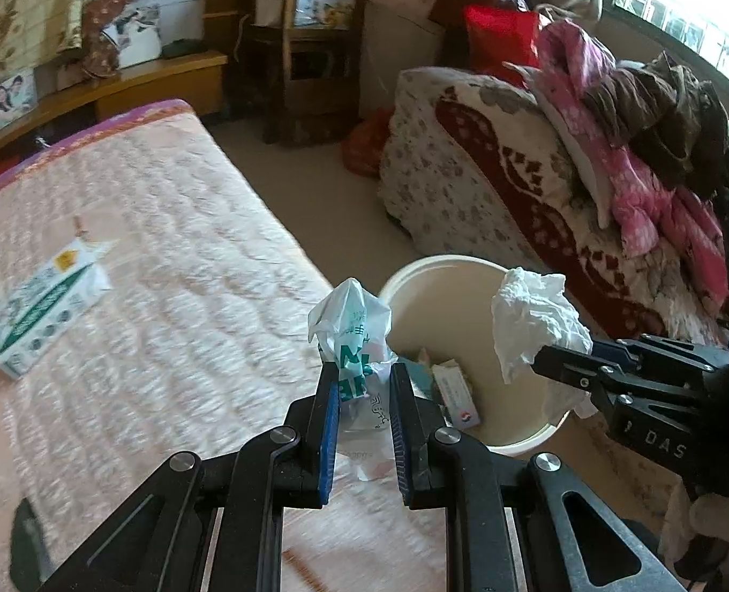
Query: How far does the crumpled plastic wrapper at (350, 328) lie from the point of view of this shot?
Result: 11.0 cm
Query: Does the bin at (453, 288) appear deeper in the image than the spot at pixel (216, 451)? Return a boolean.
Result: true
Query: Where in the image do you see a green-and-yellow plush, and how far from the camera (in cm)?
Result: not visible
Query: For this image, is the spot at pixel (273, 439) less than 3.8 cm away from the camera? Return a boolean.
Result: false
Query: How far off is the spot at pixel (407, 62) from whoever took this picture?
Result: 121.8 cm
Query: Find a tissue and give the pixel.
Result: (531, 320)
